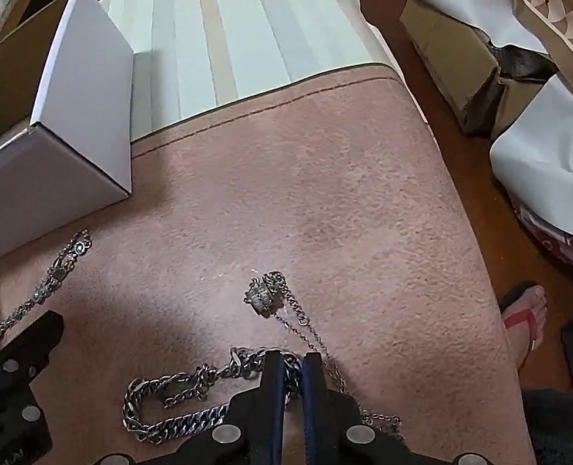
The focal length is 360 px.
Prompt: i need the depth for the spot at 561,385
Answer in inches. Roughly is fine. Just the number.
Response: 17

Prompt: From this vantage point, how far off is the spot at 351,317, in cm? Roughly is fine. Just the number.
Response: 13

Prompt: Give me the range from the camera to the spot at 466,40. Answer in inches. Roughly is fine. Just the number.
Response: 19

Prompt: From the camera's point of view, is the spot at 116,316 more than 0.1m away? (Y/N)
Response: Y

